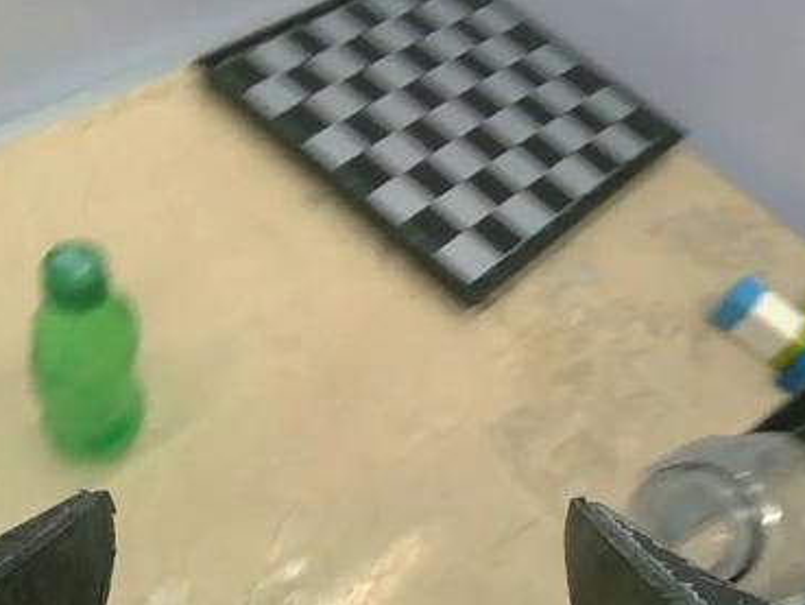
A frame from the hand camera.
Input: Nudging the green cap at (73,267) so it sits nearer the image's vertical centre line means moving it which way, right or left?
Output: right
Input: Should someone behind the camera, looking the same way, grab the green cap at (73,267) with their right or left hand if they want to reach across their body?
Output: right
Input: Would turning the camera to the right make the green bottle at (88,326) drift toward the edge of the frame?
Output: yes
